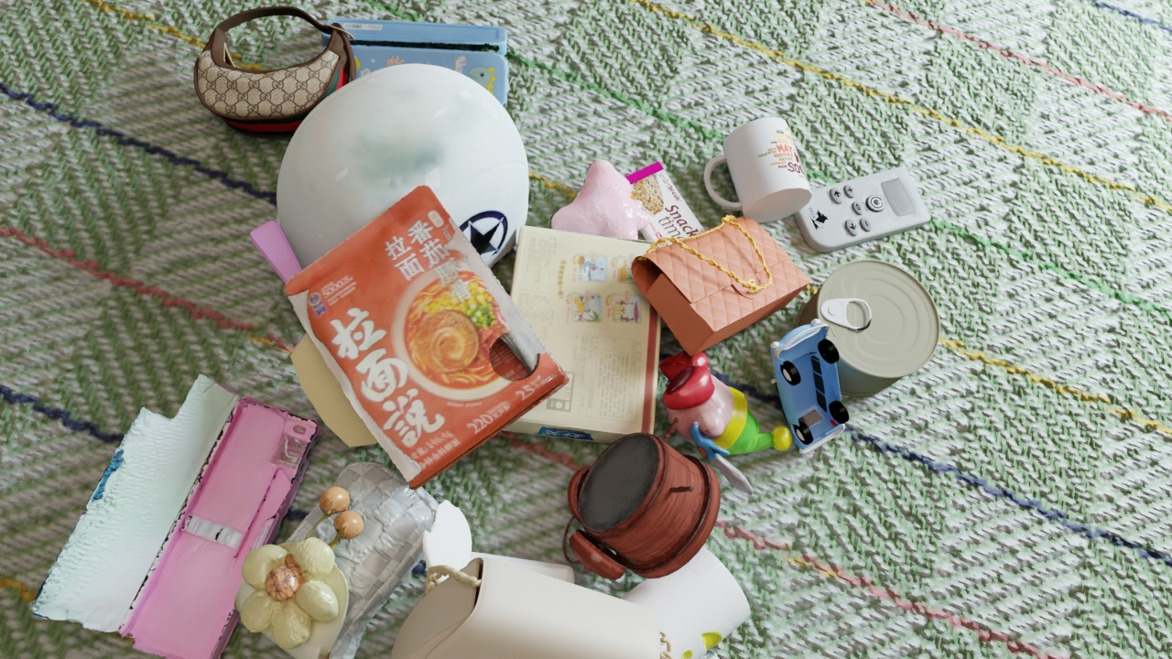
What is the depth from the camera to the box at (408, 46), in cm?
94.4
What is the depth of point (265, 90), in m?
0.861
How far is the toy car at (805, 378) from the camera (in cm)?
81.3
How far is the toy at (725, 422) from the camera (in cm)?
80.7
